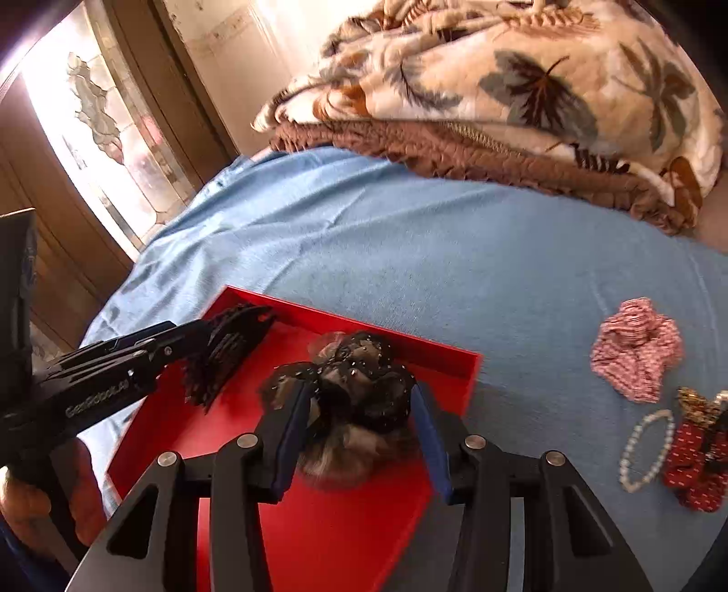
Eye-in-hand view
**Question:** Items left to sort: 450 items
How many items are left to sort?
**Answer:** There are 450 items left to sort.

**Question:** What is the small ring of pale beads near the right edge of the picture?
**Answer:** A beaded bracelet

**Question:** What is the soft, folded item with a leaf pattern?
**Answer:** A blanket

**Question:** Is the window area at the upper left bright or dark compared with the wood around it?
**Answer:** Bright

**Question:** Tell me which of the surface at (250, 226) and the surface at (403, 533) sits nearer to the lens.
**Answer:** The surface at (403, 533).

